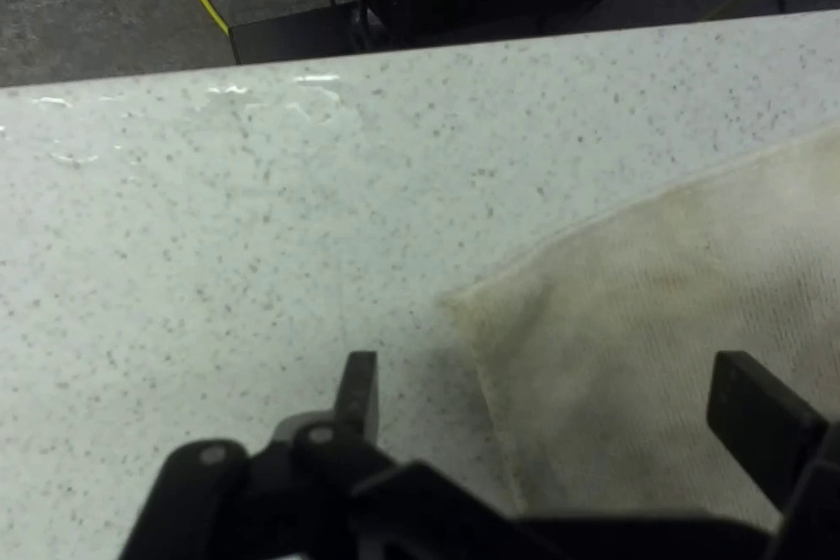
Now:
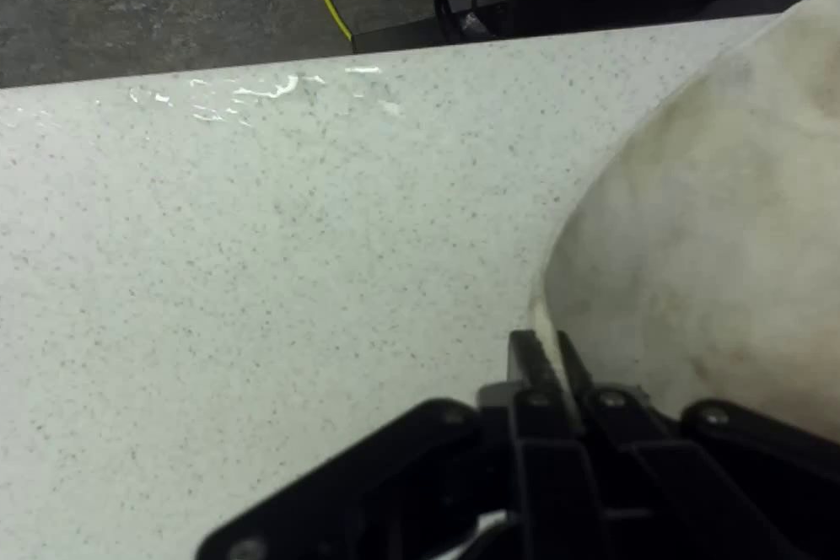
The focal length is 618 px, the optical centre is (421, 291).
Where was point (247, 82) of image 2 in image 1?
[140, 105]
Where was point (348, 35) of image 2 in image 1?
[224, 27]
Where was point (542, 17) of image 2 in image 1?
[440, 10]
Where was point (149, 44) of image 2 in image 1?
out of view
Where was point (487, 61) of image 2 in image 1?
[503, 72]
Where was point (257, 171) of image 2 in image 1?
[165, 241]
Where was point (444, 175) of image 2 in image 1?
[449, 234]
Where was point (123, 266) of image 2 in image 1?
out of view
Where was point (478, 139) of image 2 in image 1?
[495, 182]
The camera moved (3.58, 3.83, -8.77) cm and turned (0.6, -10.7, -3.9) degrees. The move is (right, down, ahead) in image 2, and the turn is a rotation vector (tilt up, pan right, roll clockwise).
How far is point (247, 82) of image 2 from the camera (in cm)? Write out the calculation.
Match in image 1: (140, 105)
Lens distortion: small
With the camera's turn undone = (140, 105) rotated by (-0.6, 10.7, 3.9) degrees = (282, 109)
Parallax in x = 282 − 247 = 35 px
Pixels from centre = 282 − 421 = -139 px
Depth = (focal length × move right − pixels from centre × move ahead) ÷ parallax = (618 × 3.58 − (-139) × (-8.77)) ÷ 35 = (2212.44 − 1219.03) ÷ 35 = 993.41 ÷ 35 = 28.4 cm
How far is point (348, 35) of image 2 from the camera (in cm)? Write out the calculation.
Match in image 1: (224, 27)
Lens distortion: small
With the camera's turn undone = (224, 27) rotated by (-0.6, 10.7, 3.9) degrees = (363, 36)
Parallax in x = 363 − 348 = 15 px
Pixels from centre = 363 − 421 = -58 px
Depth = (focal length × move right − pixels from centre × move ahead) ÷ parallax = (618 × 3.58 − (-58) × (-8.77)) ÷ 15 = (2212.44 − 508.66) ÷ 15 = 1703.78 ÷ 15 = 113.6 cm
